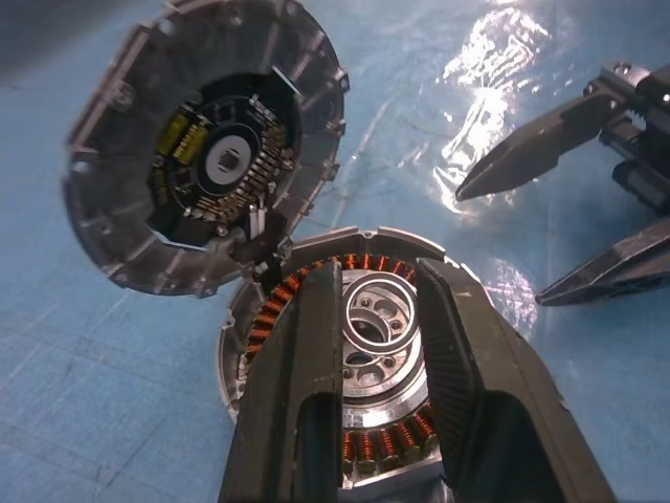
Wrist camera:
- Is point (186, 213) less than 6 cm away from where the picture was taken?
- No
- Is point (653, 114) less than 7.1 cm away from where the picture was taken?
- No
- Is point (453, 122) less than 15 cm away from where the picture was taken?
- No
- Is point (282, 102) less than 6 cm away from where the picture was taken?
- No
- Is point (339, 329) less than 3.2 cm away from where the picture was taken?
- No
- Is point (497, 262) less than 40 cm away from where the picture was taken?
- Yes
